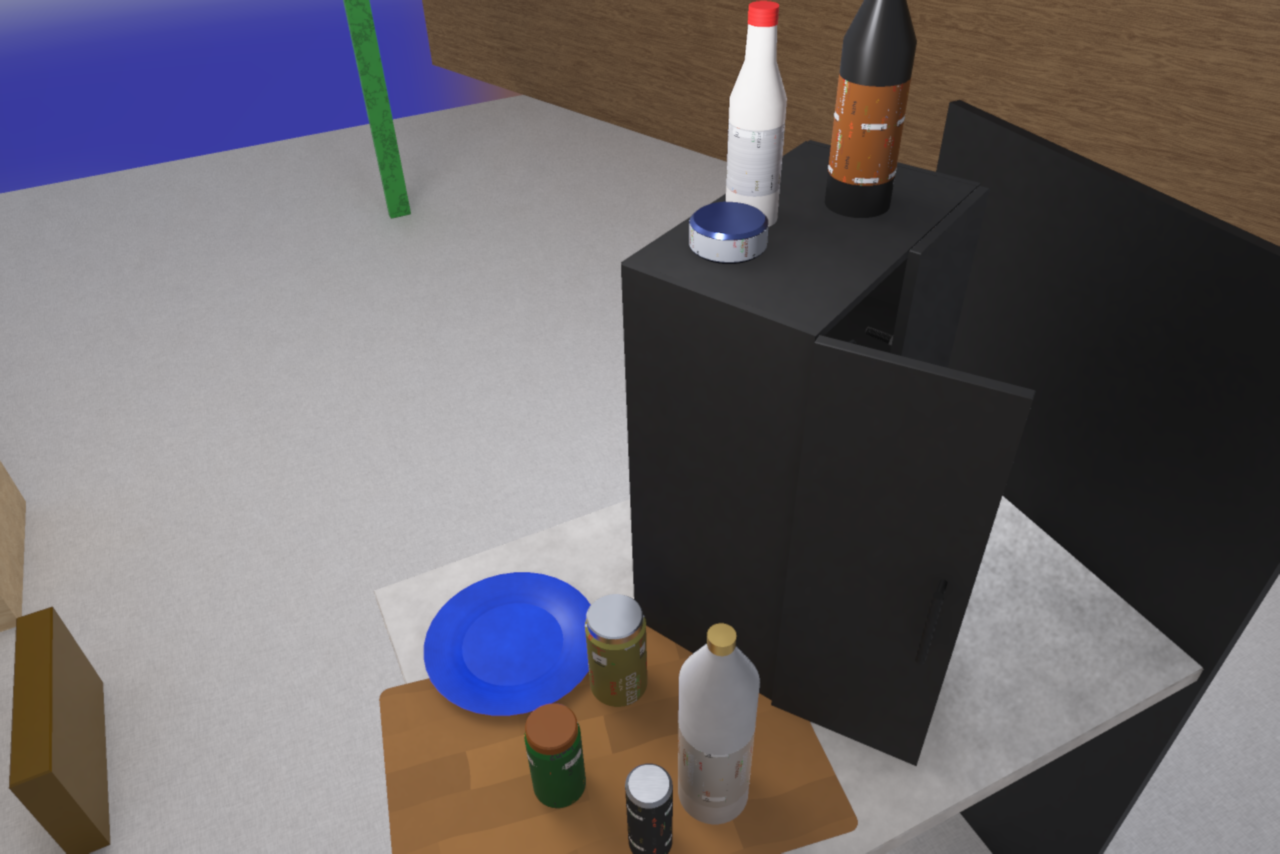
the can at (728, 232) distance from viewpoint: 0.96 meters
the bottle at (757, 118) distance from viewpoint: 0.96 meters
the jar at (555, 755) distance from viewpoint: 1.06 meters
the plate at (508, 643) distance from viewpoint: 1.33 meters
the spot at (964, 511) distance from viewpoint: 0.90 meters
